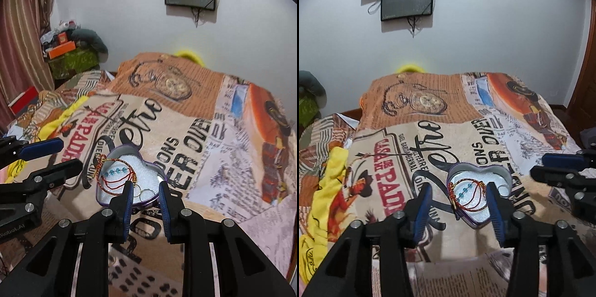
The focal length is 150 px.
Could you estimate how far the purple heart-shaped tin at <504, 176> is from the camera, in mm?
224
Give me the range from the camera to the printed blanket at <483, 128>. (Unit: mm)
353
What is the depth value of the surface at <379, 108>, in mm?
425
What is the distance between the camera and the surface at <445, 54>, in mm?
1104
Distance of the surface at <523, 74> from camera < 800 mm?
No.
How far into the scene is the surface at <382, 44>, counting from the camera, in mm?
925
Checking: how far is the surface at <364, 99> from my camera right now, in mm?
470
